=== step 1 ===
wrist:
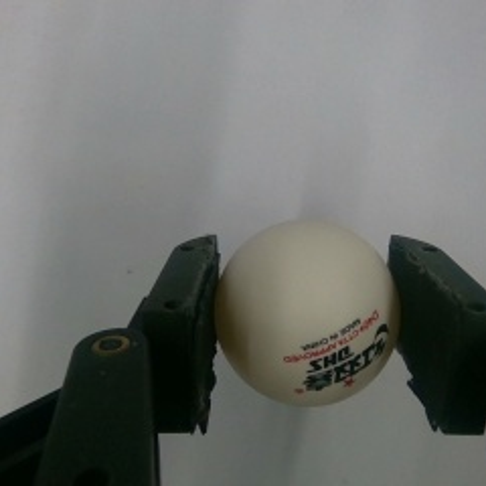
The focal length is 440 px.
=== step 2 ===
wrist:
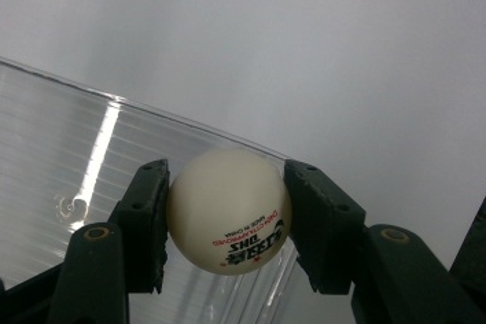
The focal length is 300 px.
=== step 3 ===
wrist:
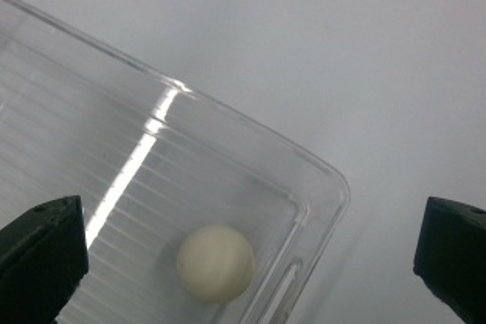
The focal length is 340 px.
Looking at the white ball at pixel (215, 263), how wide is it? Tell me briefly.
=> Roughly 2 inches.
